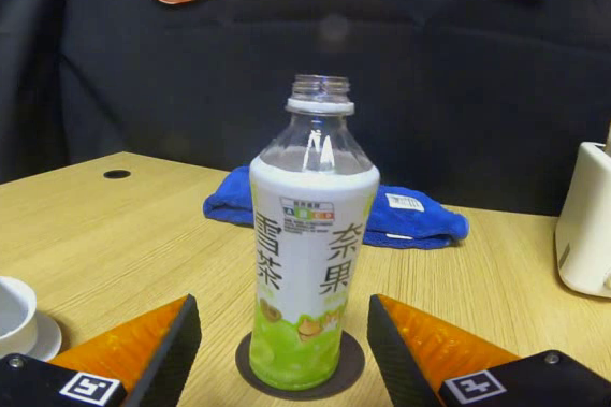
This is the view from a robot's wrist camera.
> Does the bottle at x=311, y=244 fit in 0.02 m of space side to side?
no
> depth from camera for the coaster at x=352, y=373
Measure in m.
0.184 m
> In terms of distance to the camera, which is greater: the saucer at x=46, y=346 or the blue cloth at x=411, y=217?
the blue cloth
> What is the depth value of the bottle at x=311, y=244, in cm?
12.7 cm
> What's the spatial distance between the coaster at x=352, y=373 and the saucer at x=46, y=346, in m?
0.213 m
